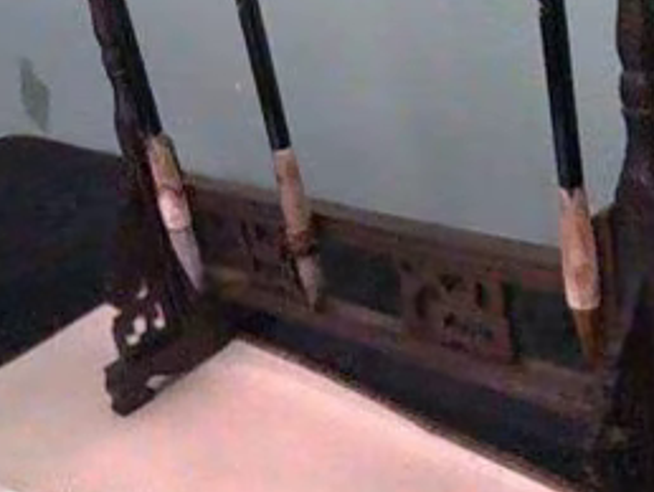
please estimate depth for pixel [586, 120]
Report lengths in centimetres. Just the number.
47.9

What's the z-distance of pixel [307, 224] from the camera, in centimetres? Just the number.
37.7

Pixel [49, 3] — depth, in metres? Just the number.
0.828

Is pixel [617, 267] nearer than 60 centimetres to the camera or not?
Yes.

